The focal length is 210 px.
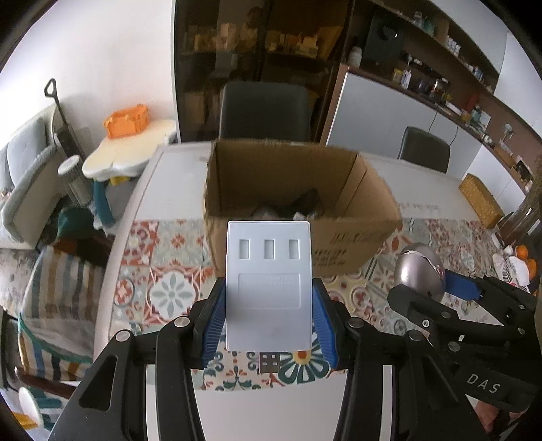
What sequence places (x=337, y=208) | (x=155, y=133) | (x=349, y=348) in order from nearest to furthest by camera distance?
(x=349, y=348) < (x=337, y=208) < (x=155, y=133)

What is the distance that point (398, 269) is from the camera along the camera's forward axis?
4.83 inches

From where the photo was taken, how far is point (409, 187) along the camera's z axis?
542 mm

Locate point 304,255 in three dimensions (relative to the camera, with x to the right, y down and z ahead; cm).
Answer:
(2.0, 1.4, 11.4)

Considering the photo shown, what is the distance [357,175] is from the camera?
31.0 centimetres

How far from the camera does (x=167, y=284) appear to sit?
0.946ft

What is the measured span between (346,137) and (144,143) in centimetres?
115.8

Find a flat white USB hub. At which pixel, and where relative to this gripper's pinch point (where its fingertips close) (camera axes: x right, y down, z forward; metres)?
(269, 285), offset (0.001, -0.006, -0.022)

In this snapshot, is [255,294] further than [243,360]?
No

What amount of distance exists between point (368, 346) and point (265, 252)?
7.1cm

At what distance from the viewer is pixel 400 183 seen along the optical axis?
54.8 cm

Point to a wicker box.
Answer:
(481, 200)

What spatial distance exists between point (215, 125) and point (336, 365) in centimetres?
129.1

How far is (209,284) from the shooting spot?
29.9cm

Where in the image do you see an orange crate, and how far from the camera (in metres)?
(127, 120), 0.943 metres

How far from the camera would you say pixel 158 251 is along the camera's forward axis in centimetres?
32.0

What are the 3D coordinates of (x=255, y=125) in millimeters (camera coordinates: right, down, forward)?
(-56, -435, 780)

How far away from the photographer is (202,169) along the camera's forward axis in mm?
466

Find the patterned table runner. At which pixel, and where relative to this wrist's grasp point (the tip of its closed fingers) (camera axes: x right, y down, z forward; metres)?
[162, 271], offset (-0.170, 0.031, 0.169)

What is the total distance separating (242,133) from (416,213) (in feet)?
2.30

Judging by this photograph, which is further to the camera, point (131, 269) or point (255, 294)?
point (131, 269)

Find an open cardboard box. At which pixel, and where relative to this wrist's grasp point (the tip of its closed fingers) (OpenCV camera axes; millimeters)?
[355,244], offset (110, -17, 116)

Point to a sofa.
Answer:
(23, 190)
